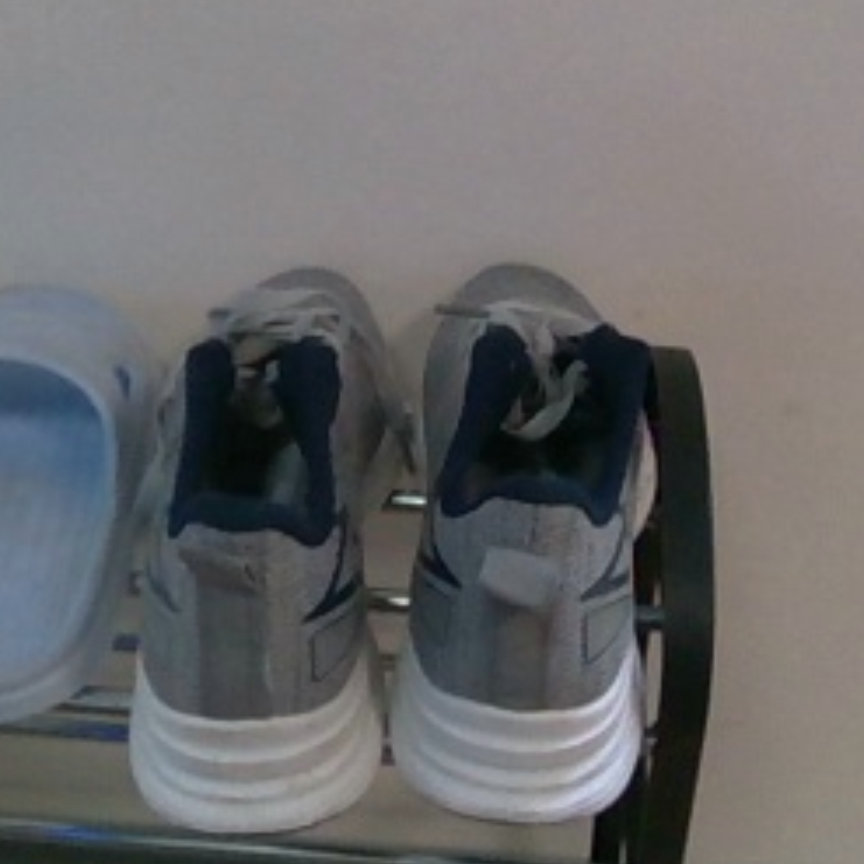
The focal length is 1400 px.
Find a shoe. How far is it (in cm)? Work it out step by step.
Pixel: (519, 669)
Opposite edges: (423, 538), (632, 550)
Size in pixels = sqrt((632 - 423)^2 + (550 - 538)^2) = 209 px
Physical size ≈ 6.5 cm
Distance from the camera = focal length * physical size / size in pixels = 1400 * 6.5 / 209 = 43.5 cm
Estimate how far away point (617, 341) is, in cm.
48.2
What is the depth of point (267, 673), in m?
0.432
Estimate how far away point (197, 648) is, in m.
0.433
